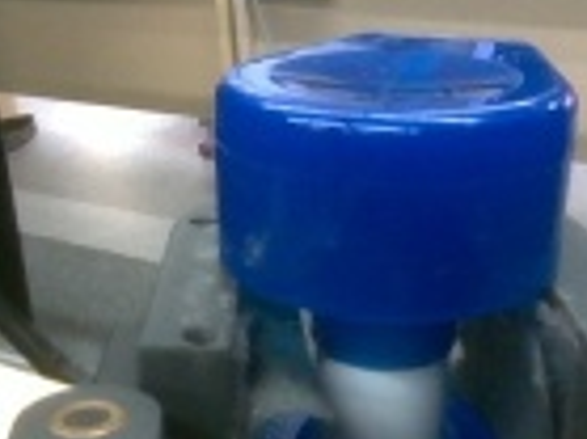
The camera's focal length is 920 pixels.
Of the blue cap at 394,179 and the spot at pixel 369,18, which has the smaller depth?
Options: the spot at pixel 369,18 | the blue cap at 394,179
the blue cap at 394,179
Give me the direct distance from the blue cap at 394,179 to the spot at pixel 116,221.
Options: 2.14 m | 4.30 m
2.14 m
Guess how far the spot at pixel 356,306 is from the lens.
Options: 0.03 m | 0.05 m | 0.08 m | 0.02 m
0.08 m
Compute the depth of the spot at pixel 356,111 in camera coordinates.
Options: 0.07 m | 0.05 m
0.07 m
